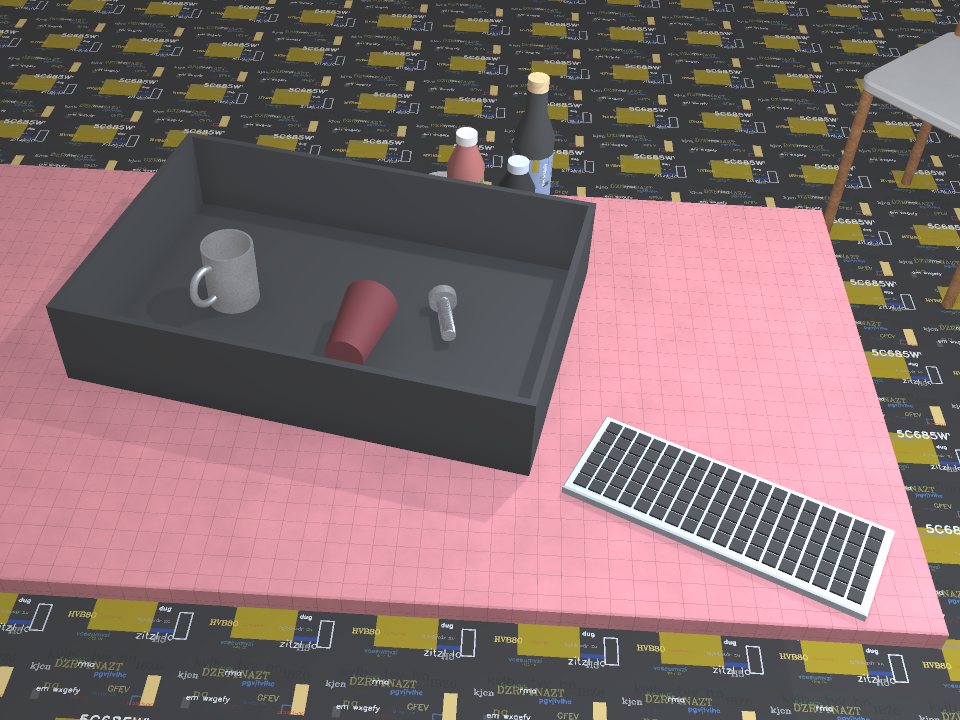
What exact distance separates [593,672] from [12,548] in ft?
3.678

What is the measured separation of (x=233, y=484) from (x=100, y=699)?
861 millimetres

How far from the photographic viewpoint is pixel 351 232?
1.636 metres

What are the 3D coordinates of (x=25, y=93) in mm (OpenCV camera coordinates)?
(-1376, -807, 3342)

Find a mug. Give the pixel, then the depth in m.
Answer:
[227, 276], 1.452 m

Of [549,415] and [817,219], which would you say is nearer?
[549,415]

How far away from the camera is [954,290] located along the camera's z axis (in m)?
2.727

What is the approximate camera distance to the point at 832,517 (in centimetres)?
126.2

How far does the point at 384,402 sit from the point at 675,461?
1.160 feet

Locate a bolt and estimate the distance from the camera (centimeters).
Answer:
[444,308], 147.8 centimeters

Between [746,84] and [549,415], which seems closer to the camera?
[549,415]

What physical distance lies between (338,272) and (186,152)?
0.281 meters

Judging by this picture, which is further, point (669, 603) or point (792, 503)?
point (792, 503)

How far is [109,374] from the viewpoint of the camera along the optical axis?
137.7 cm

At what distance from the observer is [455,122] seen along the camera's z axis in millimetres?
3311

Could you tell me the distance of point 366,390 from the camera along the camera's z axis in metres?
1.280

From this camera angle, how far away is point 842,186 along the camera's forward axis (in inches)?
112.66

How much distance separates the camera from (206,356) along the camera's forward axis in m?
1.309

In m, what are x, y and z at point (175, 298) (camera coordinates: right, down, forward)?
(-0.418, -0.084, 1.515)
